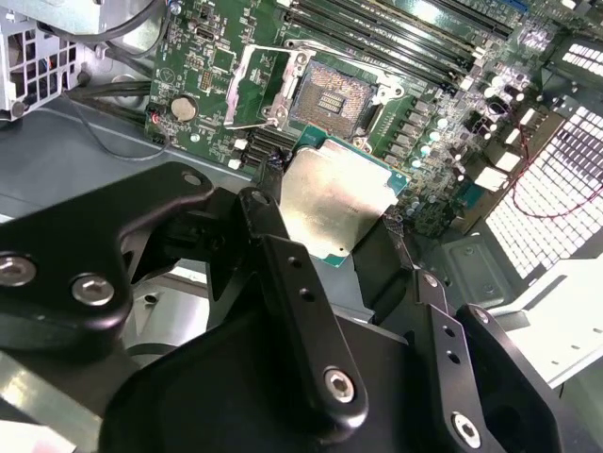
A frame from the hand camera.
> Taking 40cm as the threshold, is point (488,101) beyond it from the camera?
no
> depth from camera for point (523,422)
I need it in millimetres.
89mm
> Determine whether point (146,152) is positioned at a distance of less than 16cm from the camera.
no
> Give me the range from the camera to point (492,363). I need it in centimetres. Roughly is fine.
10cm
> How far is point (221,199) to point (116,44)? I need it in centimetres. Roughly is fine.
27cm
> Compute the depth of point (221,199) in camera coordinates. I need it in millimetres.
114mm
